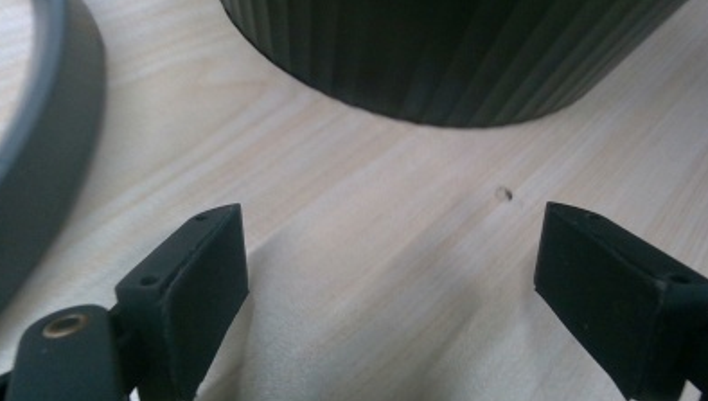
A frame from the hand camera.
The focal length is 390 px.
Query: Camera-to-point x=482, y=182 range (cm)?
Result: 13.7
Query: I need the actual distance from point x=469, y=365 to point x=24, y=135, not the on-screen one. Use cm.
Result: 12.6
Query: At what distance from the camera does point x=35, y=254 appear (cm)?
Result: 10.1
Query: Point x=611, y=177 is how far from the camera (cm)?
Result: 14.7
Query: distance from camera to point x=42, y=205 (cm)?
Result: 9.9
Query: Depth to point x=489, y=250, please. Use cm.
Result: 12.5
Query: What distance is there between point x=482, y=182 and point x=35, y=254 (cm)?
Result: 13.5
Query: Along the viewing direction, how far away is point x=469, y=365 (cm)?
Result: 10.7
